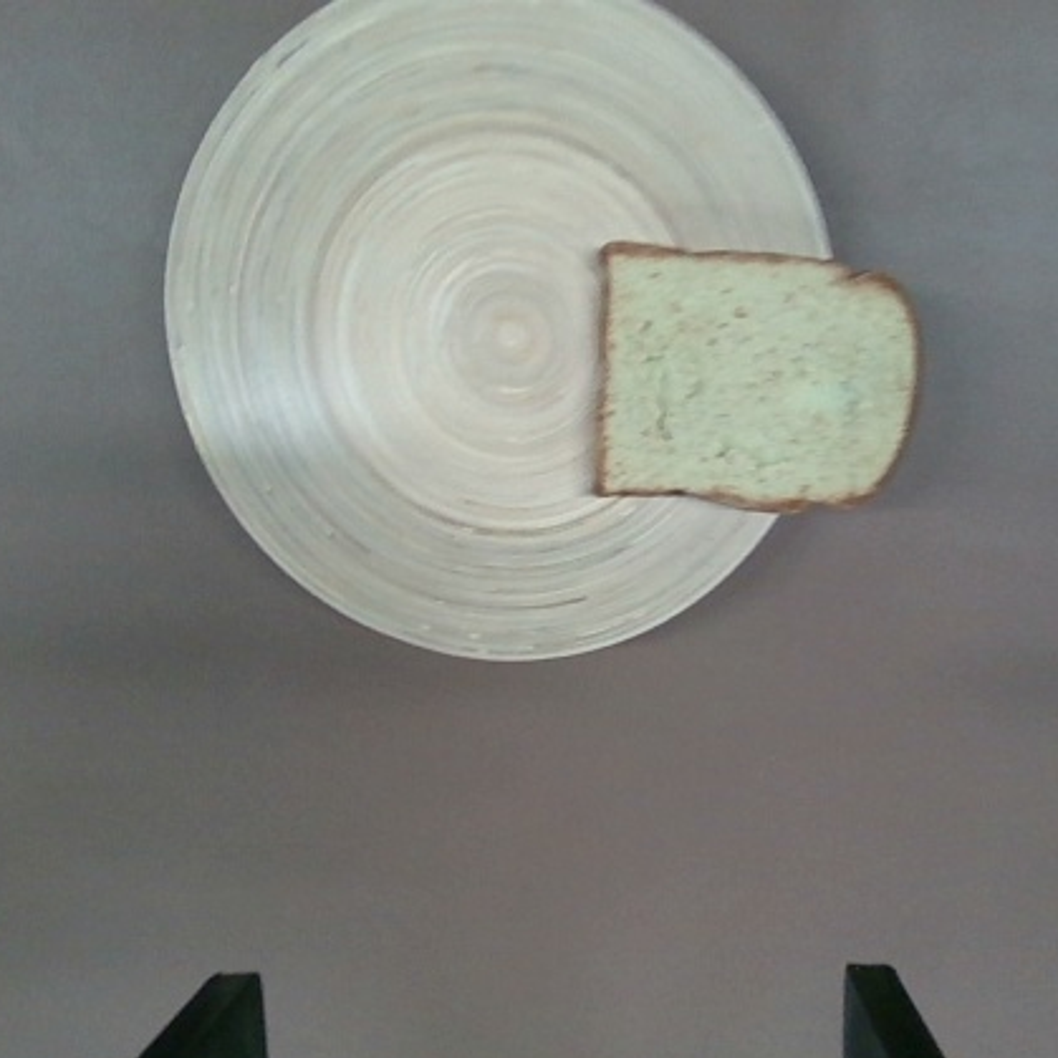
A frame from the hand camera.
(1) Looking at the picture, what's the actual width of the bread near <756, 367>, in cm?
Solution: 14.0 centimeters
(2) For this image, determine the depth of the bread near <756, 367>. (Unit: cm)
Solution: 43.3 centimeters
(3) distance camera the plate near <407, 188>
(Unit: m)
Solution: 0.448 meters
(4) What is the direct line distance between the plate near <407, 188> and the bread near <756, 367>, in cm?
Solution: 18.1 centimeters
